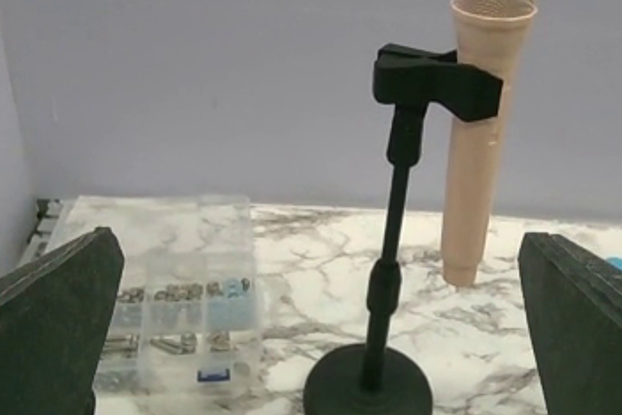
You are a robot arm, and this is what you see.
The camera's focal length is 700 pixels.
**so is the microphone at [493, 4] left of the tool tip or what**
No

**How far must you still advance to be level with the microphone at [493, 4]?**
0.237 meters

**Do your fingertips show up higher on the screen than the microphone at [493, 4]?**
No

